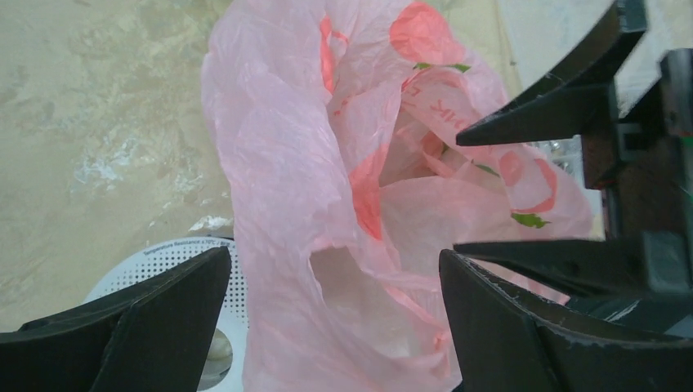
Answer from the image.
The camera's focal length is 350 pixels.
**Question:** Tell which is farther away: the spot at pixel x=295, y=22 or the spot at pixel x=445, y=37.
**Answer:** The spot at pixel x=445, y=37

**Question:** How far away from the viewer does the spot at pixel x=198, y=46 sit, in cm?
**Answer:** 35.8 centimetres

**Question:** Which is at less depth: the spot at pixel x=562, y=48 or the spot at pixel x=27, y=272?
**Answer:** The spot at pixel x=27, y=272

